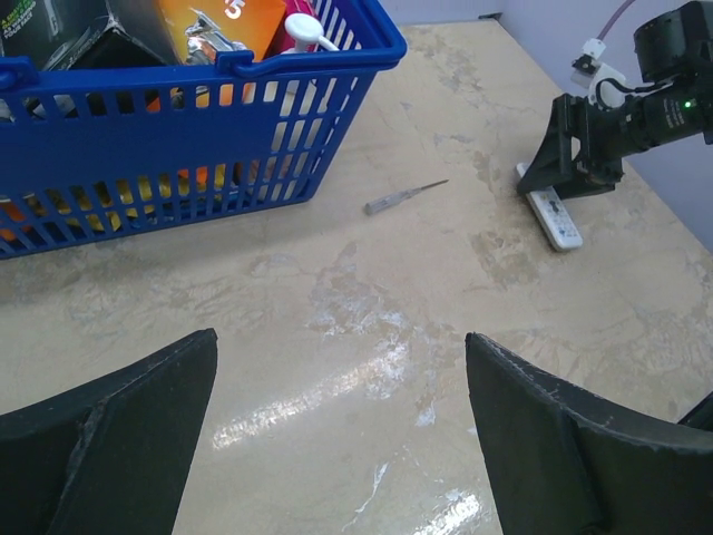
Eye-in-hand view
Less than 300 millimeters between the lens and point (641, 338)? No
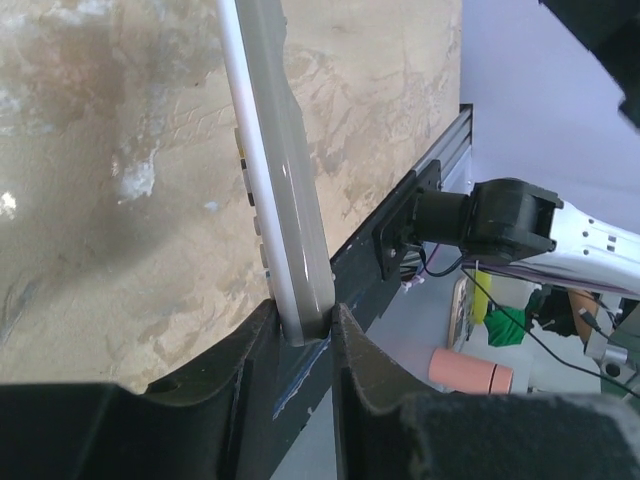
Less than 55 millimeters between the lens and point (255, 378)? No
